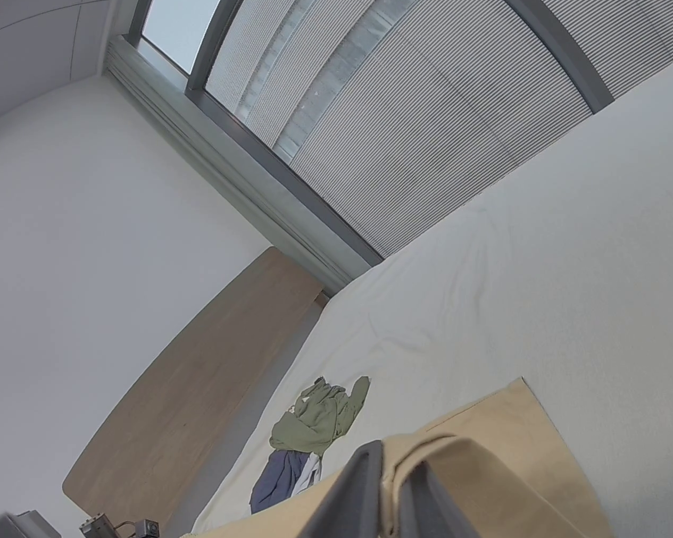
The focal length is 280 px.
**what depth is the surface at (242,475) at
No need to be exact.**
I'd estimate 72cm.

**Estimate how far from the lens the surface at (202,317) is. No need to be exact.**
Looks like 120cm.

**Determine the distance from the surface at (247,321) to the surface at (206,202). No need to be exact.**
They're about 78cm apart.

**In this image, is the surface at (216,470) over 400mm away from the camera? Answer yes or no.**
Yes.

